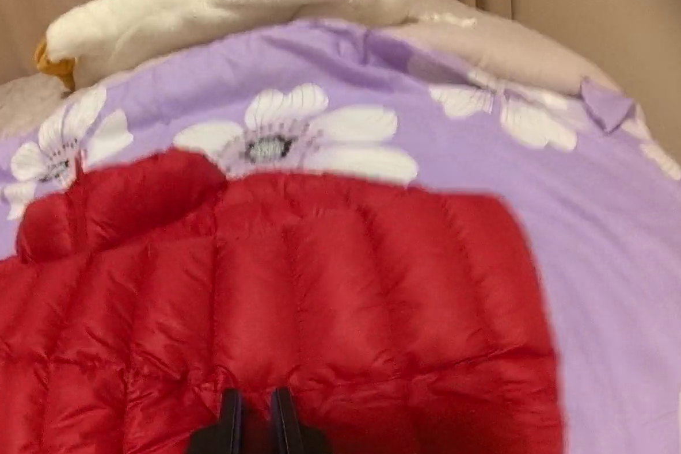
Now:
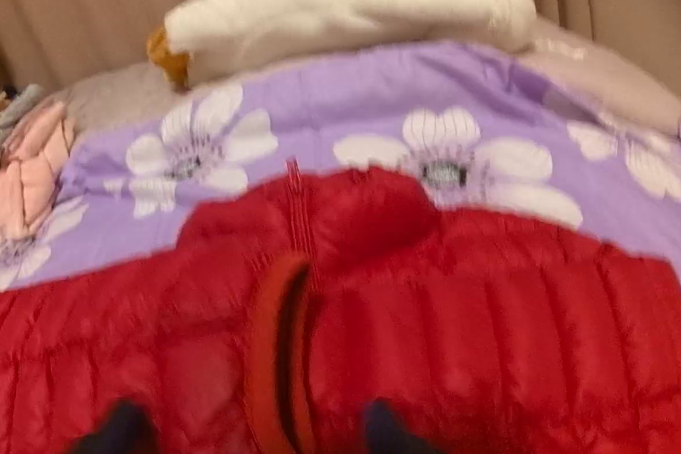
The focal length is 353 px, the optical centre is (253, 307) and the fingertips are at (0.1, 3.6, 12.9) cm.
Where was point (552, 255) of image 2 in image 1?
[333, 207]
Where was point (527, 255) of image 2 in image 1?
[299, 211]
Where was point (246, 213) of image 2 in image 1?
[44, 209]
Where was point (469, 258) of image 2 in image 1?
[230, 222]
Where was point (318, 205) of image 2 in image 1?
[89, 193]
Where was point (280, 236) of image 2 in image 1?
[62, 225]
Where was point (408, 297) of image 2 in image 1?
[136, 267]
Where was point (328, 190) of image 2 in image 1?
[96, 177]
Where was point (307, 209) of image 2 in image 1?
[84, 197]
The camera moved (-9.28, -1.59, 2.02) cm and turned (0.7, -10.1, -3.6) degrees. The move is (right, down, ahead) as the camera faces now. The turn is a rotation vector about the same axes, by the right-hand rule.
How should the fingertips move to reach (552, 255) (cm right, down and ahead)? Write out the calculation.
In image 1: (333, 207)
Lens distortion: too large to triangulate
Depth ≈ 14.2 cm
Right of the camera ≈ 16.7 cm
Down from the camera ≈ -2.9 cm
Offset = (right, down, depth) - fingertips = (16.7, -2.9, 14.2) - (0.1, 3.6, 12.9) = (16.6, -6.5, 1.3) cm
Between the fingers? no
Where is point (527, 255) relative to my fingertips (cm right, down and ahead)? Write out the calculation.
In image 1: (299, 211)
Lens distortion: too large to triangulate
Depth ≈ 15.0 cm
Right of the camera ≈ 15.1 cm
Down from the camera ≈ -2.8 cm
Offset = (right, down, depth) - fingertips = (15.1, -2.8, 15.0) - (0.1, 3.6, 12.9) = (15.0, -6.4, 2.1) cm
Between the fingers? no
